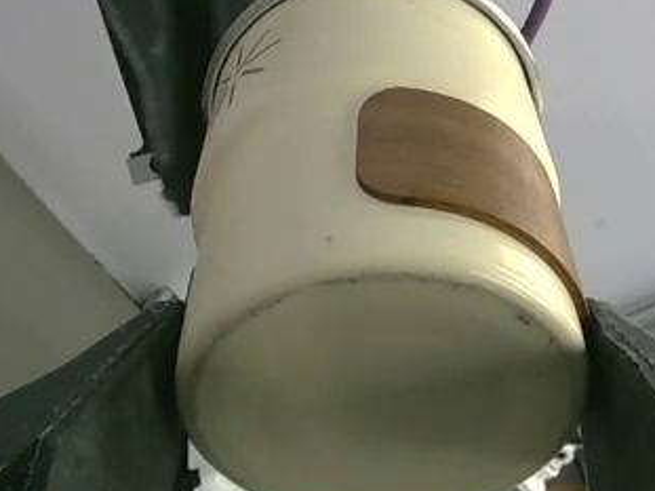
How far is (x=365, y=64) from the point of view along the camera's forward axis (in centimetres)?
13.9

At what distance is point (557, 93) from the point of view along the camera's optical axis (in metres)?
0.78

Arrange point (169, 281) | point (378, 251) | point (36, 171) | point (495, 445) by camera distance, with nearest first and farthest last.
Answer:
1. point (378, 251)
2. point (495, 445)
3. point (36, 171)
4. point (169, 281)

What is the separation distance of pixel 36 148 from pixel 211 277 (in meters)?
0.80

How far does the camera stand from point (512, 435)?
12.7 centimetres

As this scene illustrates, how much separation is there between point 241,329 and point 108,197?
83.1 cm

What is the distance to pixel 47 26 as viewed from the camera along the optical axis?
0.82m

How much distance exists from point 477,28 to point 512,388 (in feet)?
0.24

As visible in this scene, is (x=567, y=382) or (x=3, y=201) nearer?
(x=567, y=382)

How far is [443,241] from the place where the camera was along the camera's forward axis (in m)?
0.11

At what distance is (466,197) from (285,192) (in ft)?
0.09

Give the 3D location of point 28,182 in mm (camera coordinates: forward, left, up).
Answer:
(850, 303, 65)

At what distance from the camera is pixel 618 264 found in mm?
872

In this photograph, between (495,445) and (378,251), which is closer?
(378,251)

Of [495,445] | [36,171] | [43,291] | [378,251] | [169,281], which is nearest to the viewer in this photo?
[378,251]

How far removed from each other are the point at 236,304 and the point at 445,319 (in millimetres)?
28

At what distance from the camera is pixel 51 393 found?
0.337 ft

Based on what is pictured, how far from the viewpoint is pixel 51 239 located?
0.84m

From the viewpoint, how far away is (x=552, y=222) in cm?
12.7

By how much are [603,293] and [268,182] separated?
2.733ft

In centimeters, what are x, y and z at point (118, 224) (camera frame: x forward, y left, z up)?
(92.4, 22.9, 2.4)

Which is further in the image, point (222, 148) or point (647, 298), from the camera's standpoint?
point (647, 298)

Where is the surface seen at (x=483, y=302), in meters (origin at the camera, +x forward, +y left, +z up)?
(0.109, -0.021, -0.008)
